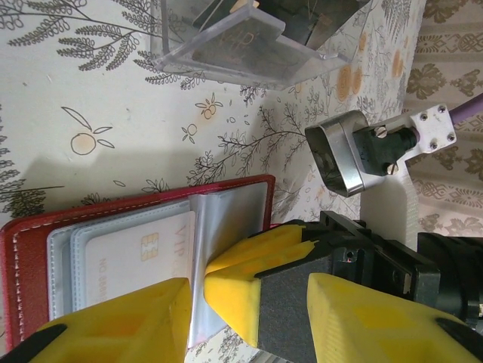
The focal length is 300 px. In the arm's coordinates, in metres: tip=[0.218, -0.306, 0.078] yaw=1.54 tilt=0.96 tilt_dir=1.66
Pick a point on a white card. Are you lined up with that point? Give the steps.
White card: pixel (139, 252)
Spot straight below the gripper: (144, 239)
Error right in the image ≈ -0.003 m
Error up in the image ≈ -0.005 m
Image right, in the arm's axes = (cos(yaw), sin(yaw)) = (cos(1.54), sin(1.54)) = (0.031, 1.000)
Image up, in the arm's axes = (-sin(yaw), cos(yaw)) = (-1.000, 0.031)
Move = error right * image right + error up * image up = -0.003 * (0.031, 1.000) + (-0.005) * (-1.000, 0.031) = (0.005, -0.003) m
Target = tip + move = (0.218, -0.306) + (0.005, -0.003) = (0.223, -0.309) m
Distance to move = sqrt(0.005^2 + (-0.003)^2) = 0.006 m
Lined up (within 0.02 m)? 0.006 < 0.02, so yes
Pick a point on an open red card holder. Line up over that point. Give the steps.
Open red card holder: pixel (30, 258)
Spot straight below the gripper: (144, 239)
Error right in the image ≈ -0.038 m
Error up in the image ≈ 0.012 m (measured parallel to the ground, though from here the point appears below the landing spot)
Image right, in the arm's axes = (cos(yaw), sin(yaw)) = (cos(1.54), sin(1.54)) = (0.031, 1.000)
Image up, in the arm's axes = (-sin(yaw), cos(yaw)) = (-1.000, 0.031)
Move = error right * image right + error up * image up = -0.038 * (0.031, 1.000) + 0.012 * (-1.000, 0.031) = (-0.013, -0.038) m
Target = tip + move = (0.218, -0.306) + (-0.013, -0.038) = (0.205, -0.344) m
Distance to move = sqrt((-0.013)^2 + (-0.038)^2) = 0.040 m
Lined up to begin with (within 0.02 m)? 0.040 >= 0.02, so no
